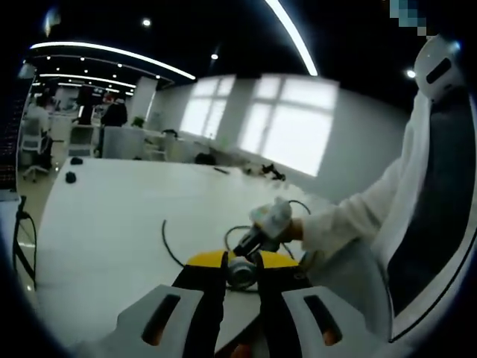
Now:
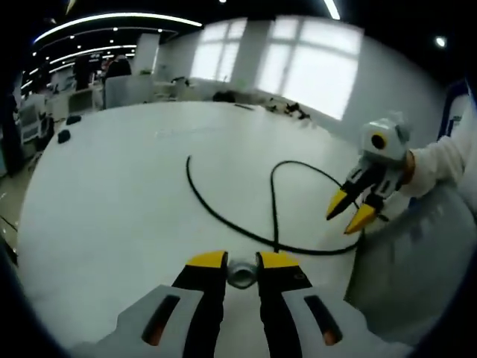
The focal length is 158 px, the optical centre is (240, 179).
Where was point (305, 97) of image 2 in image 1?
[282, 155]
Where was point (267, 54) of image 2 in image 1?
[250, 113]
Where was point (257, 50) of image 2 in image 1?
[241, 109]
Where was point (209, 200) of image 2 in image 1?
[174, 251]
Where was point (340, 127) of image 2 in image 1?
[314, 184]
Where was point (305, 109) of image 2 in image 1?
[280, 168]
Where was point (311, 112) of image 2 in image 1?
[287, 171]
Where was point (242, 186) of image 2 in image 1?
[198, 244]
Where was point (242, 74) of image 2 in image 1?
[226, 132]
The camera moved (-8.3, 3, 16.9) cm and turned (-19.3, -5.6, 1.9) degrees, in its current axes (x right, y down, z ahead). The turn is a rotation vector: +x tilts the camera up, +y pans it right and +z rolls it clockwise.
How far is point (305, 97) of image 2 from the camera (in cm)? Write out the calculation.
Same point in image 1: (282, 155)
Lens distortion: too large to triangulate
Estimated depth ≈ 199.4 cm
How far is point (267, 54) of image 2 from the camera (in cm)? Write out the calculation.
Same point in image 1: (250, 113)
Lens distortion: too large to triangulate
Estimated depth ≈ 202.8 cm
